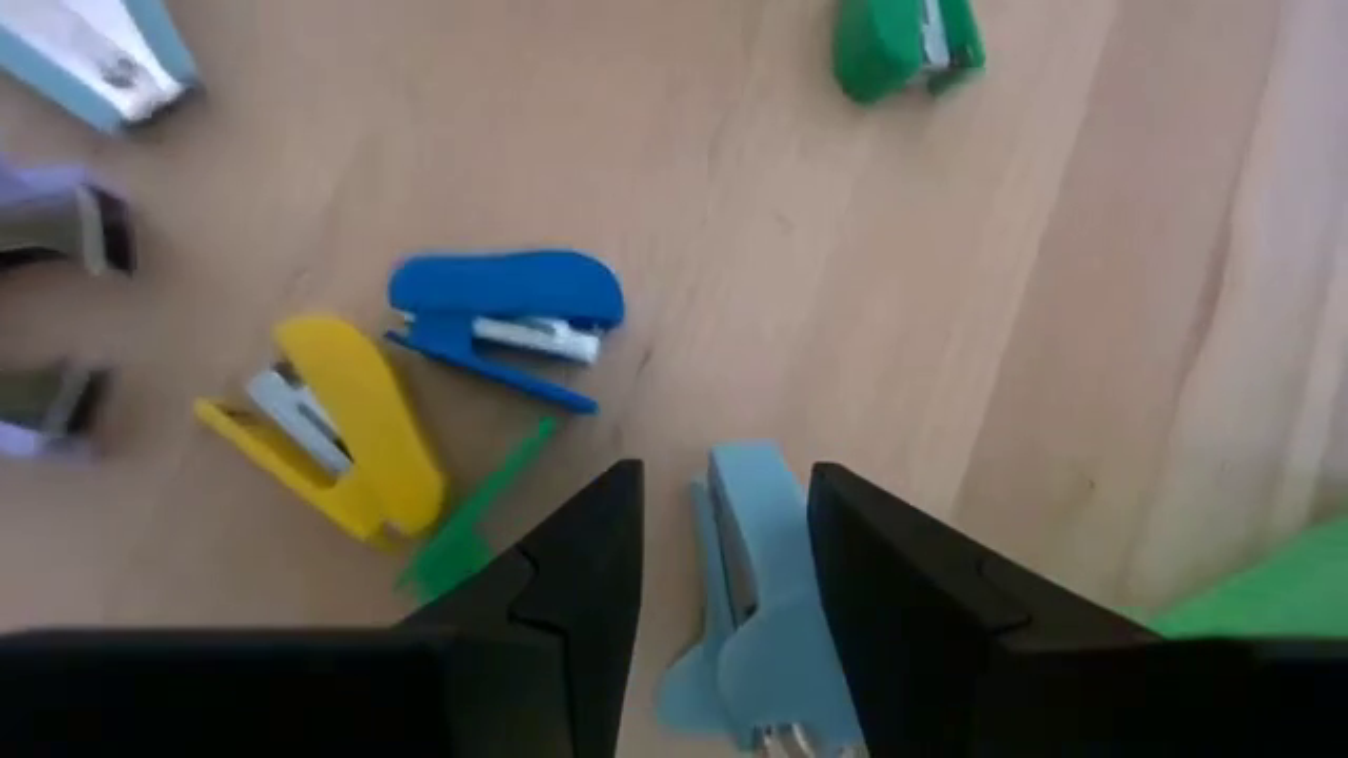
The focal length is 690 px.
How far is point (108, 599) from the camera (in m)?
0.111
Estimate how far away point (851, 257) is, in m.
0.147
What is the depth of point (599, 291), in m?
0.117
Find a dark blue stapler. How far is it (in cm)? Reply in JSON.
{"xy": [527, 302], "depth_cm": 11.5}
